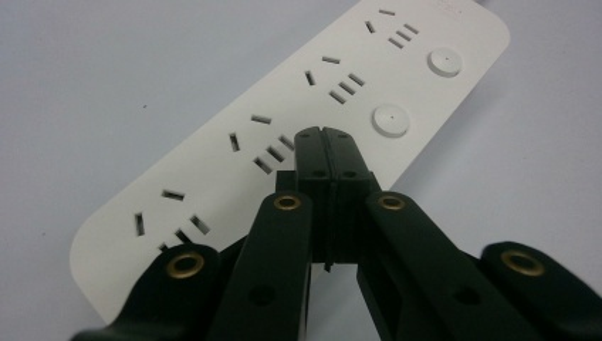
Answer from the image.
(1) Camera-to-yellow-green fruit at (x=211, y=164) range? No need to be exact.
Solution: Not in this picture.
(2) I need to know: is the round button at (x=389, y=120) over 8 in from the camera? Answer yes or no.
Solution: No.
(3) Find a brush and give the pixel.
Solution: Not in this picture.
